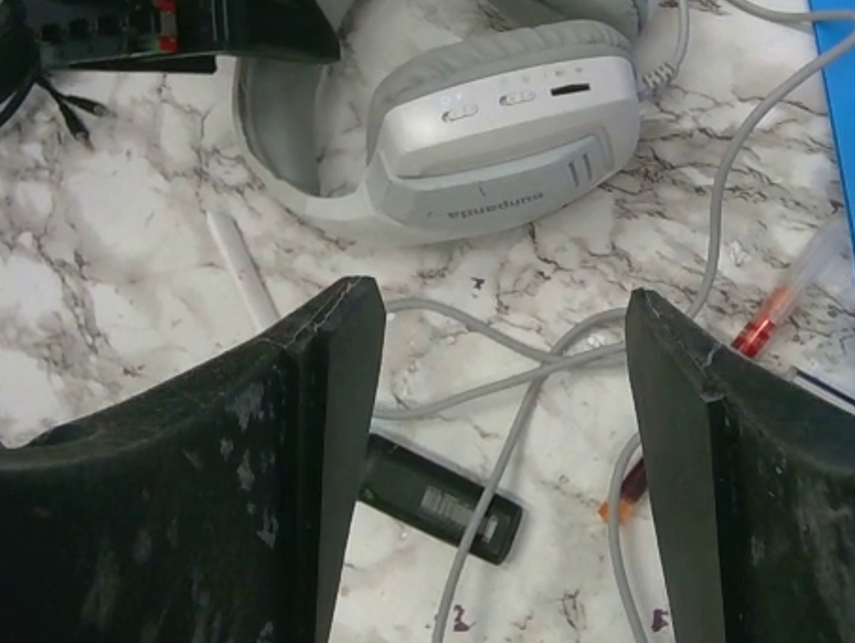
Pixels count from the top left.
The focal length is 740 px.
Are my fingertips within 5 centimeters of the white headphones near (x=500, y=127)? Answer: No
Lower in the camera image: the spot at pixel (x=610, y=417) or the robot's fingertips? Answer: The spot at pixel (x=610, y=417)
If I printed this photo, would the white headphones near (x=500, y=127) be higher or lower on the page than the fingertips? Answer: Higher
